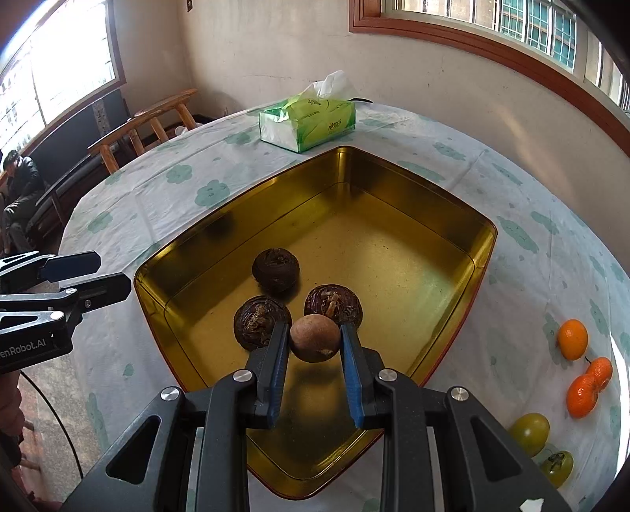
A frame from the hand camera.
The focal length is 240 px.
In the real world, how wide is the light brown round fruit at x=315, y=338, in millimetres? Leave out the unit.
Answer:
23
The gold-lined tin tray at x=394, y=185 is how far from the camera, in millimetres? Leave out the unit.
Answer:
217
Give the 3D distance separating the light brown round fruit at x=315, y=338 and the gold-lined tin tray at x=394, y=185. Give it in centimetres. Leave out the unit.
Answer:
18
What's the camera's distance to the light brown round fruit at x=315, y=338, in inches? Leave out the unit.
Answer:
4
